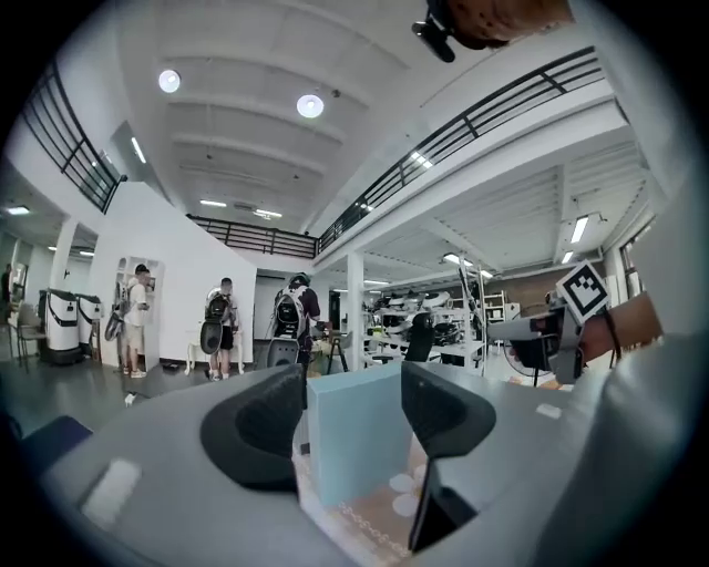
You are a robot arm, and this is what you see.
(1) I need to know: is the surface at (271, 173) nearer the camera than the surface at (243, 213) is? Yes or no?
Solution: yes
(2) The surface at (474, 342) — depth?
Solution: around 170 centimeters
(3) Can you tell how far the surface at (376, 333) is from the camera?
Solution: around 272 centimeters
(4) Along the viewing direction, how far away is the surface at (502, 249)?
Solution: around 337 centimeters
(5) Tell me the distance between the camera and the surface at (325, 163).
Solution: around 507 centimeters
